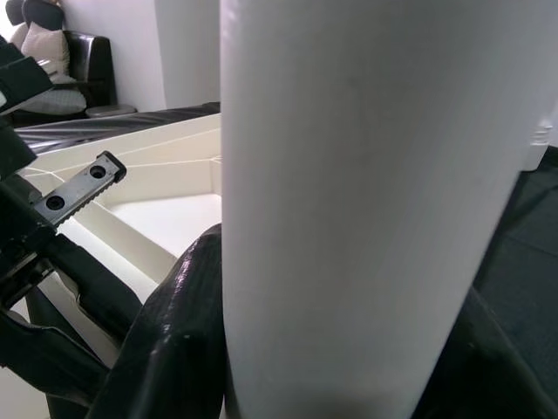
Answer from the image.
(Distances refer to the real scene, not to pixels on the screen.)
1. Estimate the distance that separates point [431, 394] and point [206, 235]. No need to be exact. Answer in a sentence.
Point [431, 394] and point [206, 235] are 5 centimetres apart.
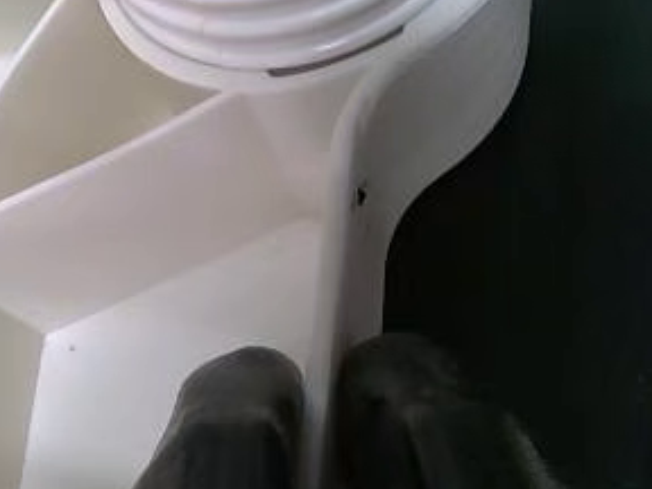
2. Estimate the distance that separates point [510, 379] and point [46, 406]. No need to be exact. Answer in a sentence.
Point [510, 379] and point [46, 406] are 8 centimetres apart.
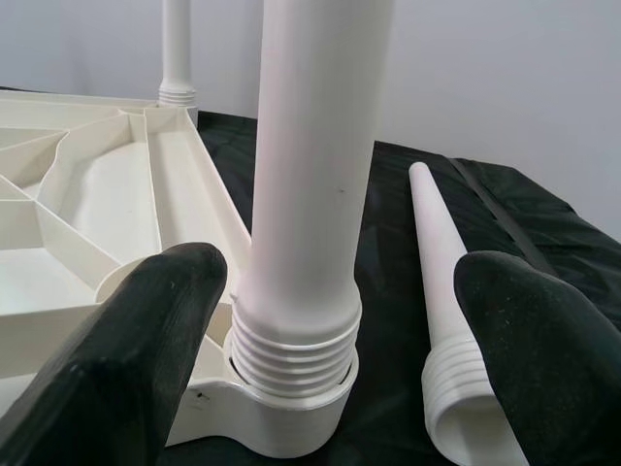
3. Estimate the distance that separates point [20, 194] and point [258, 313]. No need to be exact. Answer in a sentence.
Point [20, 194] and point [258, 313] are 20 centimetres apart.
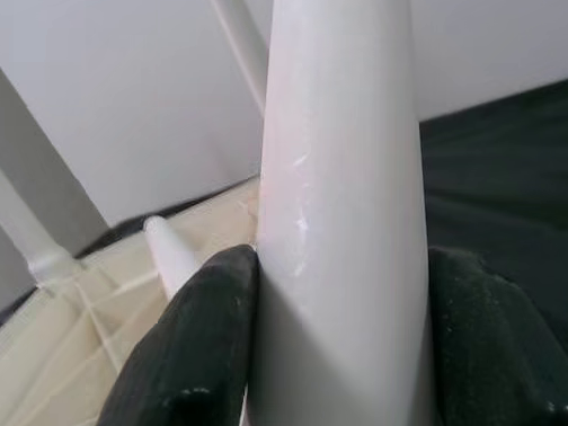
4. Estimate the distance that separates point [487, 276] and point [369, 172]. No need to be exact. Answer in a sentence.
Point [487, 276] and point [369, 172] are 3 centimetres apart.
